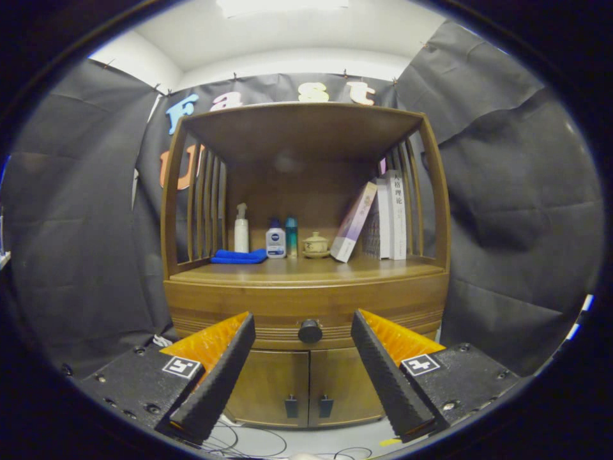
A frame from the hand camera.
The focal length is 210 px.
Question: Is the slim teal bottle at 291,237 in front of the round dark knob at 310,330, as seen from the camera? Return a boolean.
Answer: False

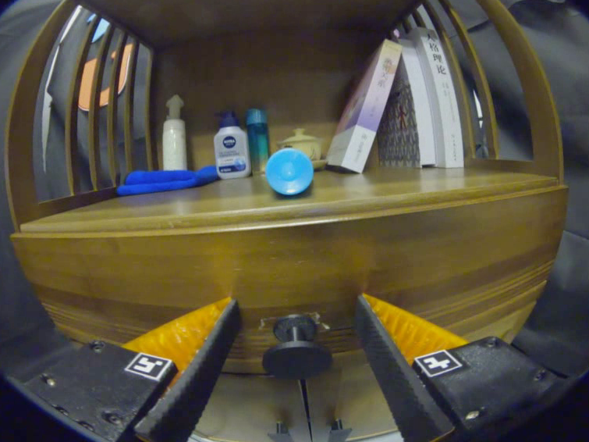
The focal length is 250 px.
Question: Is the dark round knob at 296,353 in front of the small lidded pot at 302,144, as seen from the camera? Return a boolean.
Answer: True

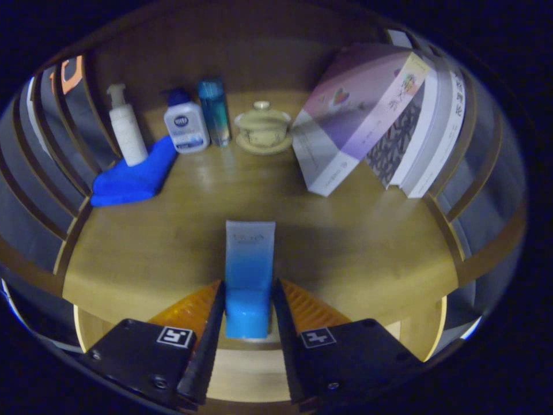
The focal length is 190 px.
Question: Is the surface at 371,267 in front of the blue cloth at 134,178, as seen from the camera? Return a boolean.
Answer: True

